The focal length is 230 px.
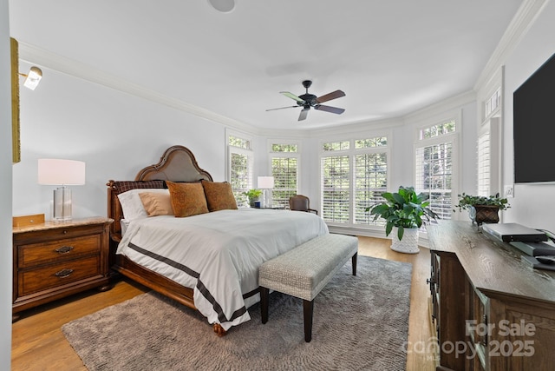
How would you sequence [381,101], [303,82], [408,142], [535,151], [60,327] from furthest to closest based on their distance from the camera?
[408,142] > [381,101] > [303,82] > [60,327] > [535,151]

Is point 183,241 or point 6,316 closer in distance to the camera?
point 6,316

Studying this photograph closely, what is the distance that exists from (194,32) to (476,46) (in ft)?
9.61

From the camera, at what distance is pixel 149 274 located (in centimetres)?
251

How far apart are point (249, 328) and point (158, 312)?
3.08 feet

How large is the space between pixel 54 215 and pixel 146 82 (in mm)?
2069

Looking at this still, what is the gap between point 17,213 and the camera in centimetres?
244

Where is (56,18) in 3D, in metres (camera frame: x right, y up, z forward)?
(-1.98, 1.49, 2.05)

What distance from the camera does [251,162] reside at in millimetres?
5789

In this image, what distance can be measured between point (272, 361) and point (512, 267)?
150cm

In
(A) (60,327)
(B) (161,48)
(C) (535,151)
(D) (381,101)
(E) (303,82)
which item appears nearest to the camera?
(C) (535,151)

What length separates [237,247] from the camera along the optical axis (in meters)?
1.95

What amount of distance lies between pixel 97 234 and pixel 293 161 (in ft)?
14.9

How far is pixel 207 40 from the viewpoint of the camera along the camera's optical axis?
2.33m

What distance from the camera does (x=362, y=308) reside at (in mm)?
2277

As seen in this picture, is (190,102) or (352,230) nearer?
(190,102)

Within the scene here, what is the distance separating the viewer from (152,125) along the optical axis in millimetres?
3688

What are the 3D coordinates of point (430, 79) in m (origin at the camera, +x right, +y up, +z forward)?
(2.15, 1.49, 3.22)

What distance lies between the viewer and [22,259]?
2084 mm

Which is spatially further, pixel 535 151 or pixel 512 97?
pixel 512 97

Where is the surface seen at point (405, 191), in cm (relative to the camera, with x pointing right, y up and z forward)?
(233, -11, 417)

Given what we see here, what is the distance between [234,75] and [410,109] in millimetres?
3485

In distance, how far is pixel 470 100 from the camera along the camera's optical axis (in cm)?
358
